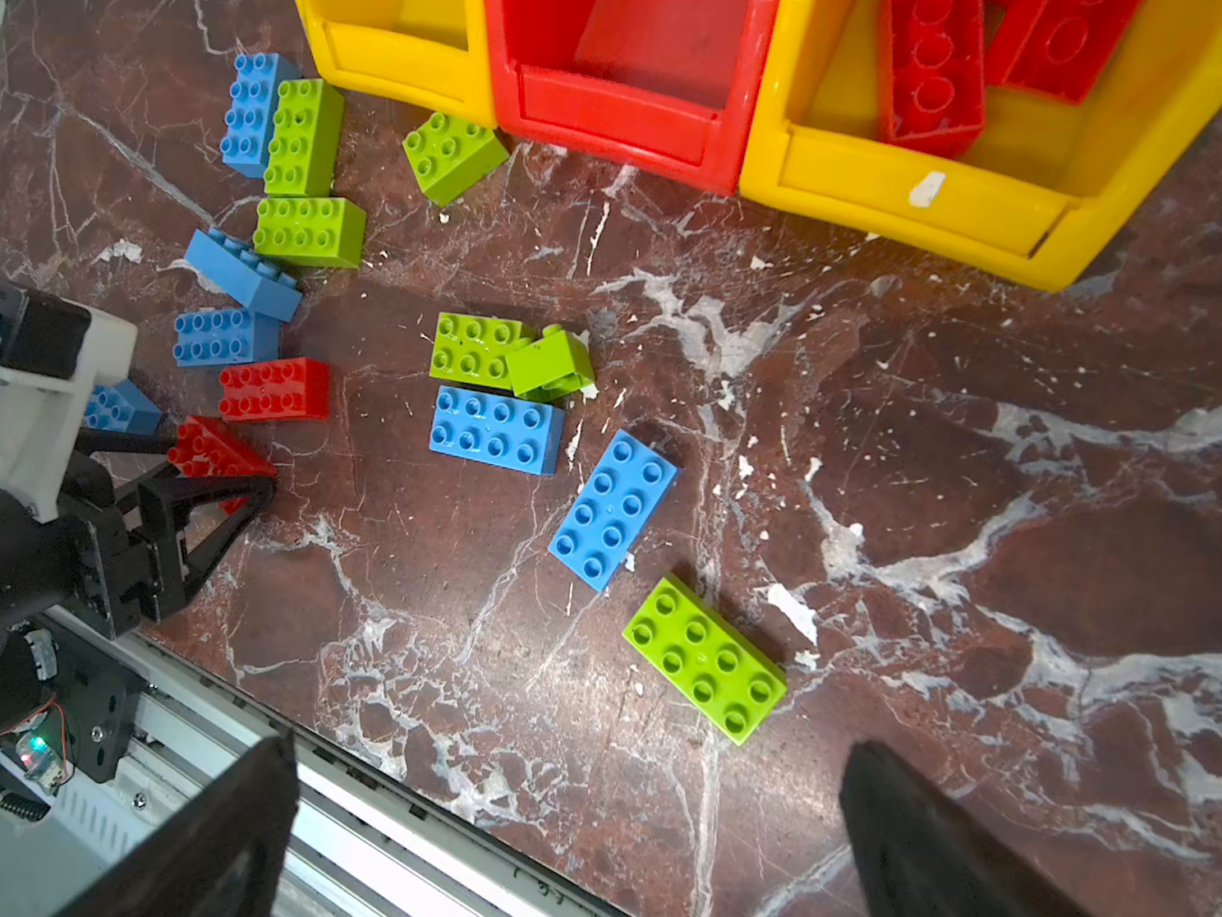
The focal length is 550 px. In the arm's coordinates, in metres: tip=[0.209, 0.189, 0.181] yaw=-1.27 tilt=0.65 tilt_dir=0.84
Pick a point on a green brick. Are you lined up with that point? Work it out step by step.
Green brick: pixel (705, 657)
Going straight down, the gripper lands at: (687, 600)
Gap right in the picture ~ 0.007 m
Gap up in the picture ~ -0.022 m
Picture right, in the arm's axes = (cos(yaw), sin(yaw)) = (cos(-1.27), sin(-1.27)) = (0.296, -0.955)
Picture up, in the arm's axes = (-sin(yaw), cos(yaw)) = (0.955, 0.296)
Move = gap right * picture right + gap up * picture up = 0.007 * (0.296, -0.955) + (-0.022) * (0.955, 0.296) = (-0.019, -0.013) m
Goal = tip + move = (0.209, 0.189) + (-0.019, -0.013) = (0.190, 0.176) m
Length of the move = sqrt((-0.019)**2 + (-0.013)**2) = 0.023 m
Lined up (within 0.02 m)? 0.023 >= 0.02, so no
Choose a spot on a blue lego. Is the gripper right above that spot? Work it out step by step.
Blue lego: pixel (628, 482)
Going straight down, the gripper lands at: (687, 600)
Gap right in the picture ~ -0.025 m
Gap up in the picture ~ 0.048 m
Picture right, in the arm's axes = (cos(yaw), sin(yaw)) = (cos(-1.27), sin(-1.27)) = (0.296, -0.955)
Picture up, in the arm's axes = (-sin(yaw), cos(yaw)) = (0.955, 0.296)
Move = gap right * picture right + gap up * picture up = -0.025 * (0.296, -0.955) + 0.048 * (0.955, 0.296) = (0.038, 0.038) m
Goal = tip + move = (0.209, 0.189) + (0.038, 0.038) = (0.247, 0.227) m
Length of the move = sqrt(0.038**2 + 0.038**2) = 0.054 m
Lined up (within 0.02 m)? 0.054 >= 0.02, so no
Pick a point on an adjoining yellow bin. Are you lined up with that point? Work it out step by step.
Adjoining yellow bin: pixel (388, 6)
Going straight down, the gripper lands at: (687, 600)
Gap right in the picture ~ -0.163 m
Gap up in the picture ~ 0.307 m
Picture right, in the arm's axes = (cos(yaw), sin(yaw)) = (cos(-1.27), sin(-1.27)) = (0.296, -0.955)
Picture up, in the arm's axes = (-sin(yaw), cos(yaw)) = (0.955, 0.296)
Move = gap right * picture right + gap up * picture up = -0.163 * (0.296, -0.955) + 0.307 * (0.955, 0.296) = (0.245, 0.247) m
Goal = tip + move = (0.209, 0.189) + (0.245, 0.247) = (0.454, 0.436) m
Length of the move = sqrt(0.245**2 + 0.247**2) = 0.348 m
Lined up (within 0.02 m)? 0.348 >= 0.02, so no
